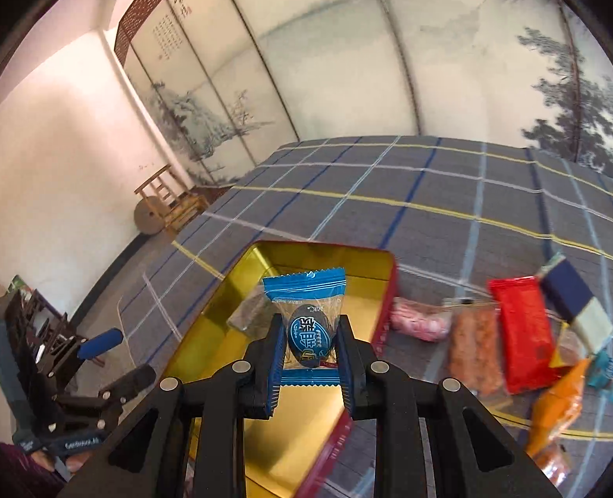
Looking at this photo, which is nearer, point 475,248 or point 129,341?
point 475,248

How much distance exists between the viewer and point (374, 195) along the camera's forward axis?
1.177 feet

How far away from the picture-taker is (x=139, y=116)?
6.820 ft

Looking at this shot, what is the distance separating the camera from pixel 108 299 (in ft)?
6.526

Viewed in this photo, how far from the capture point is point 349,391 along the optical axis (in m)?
0.065

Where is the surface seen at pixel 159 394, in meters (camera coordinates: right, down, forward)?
(-0.045, 0.044, 0.053)

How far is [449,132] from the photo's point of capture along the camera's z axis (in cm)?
53.6

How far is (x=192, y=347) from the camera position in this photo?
0.220 meters

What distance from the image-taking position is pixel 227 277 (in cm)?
25.9

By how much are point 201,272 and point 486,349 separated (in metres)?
0.401

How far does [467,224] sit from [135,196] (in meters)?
3.194

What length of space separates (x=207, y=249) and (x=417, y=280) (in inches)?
14.11

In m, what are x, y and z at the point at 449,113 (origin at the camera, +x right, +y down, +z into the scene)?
(0.388, -0.376, 0.496)

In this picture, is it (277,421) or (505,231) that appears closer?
(277,421)

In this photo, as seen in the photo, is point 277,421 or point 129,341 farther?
point 129,341

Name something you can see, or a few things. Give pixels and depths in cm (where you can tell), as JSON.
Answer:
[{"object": "blue-wrapped egg snack", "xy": [308, 306], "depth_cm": 10.6}, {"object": "red packet", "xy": [524, 330]}, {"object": "orange-filled clear bag", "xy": [474, 345]}, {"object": "grey wrapped snack block", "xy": [249, 312], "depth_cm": 22.7}]

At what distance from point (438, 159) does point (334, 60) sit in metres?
0.480

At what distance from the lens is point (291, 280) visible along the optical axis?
116 mm
